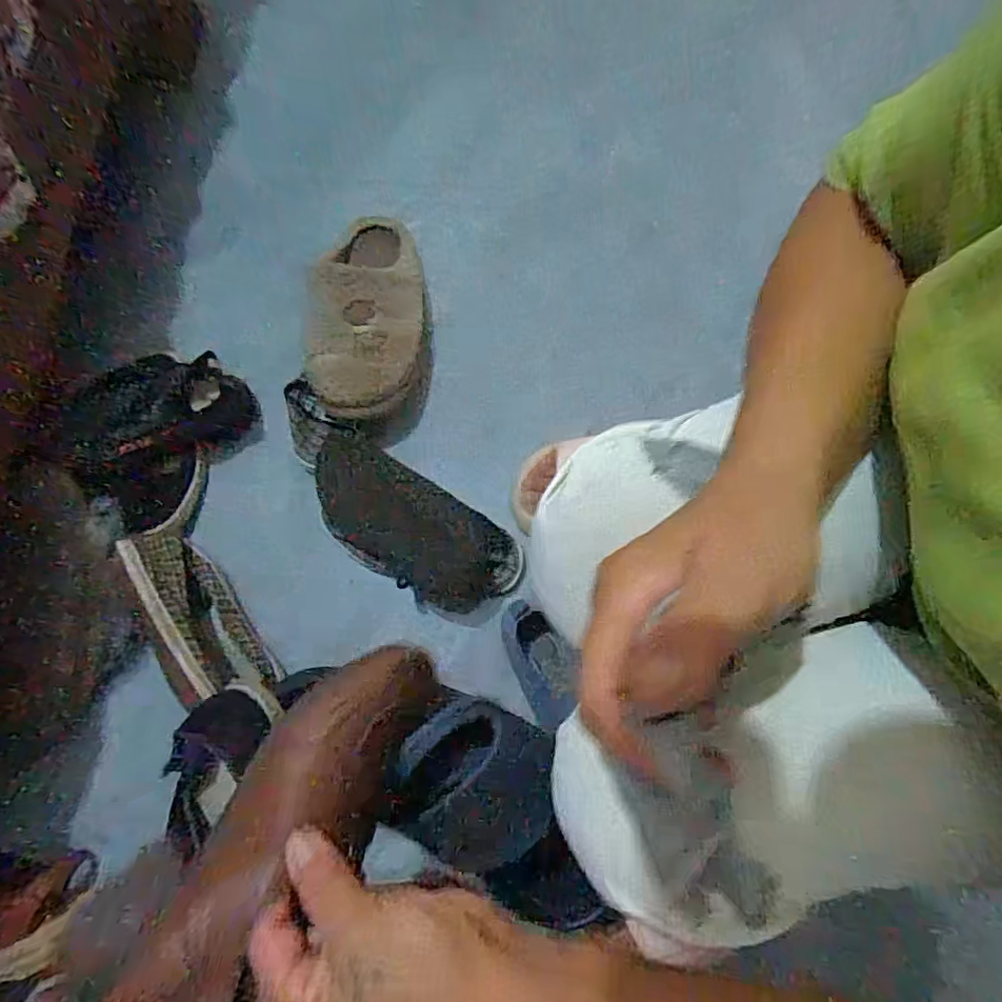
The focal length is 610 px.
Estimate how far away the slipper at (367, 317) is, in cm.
69.5
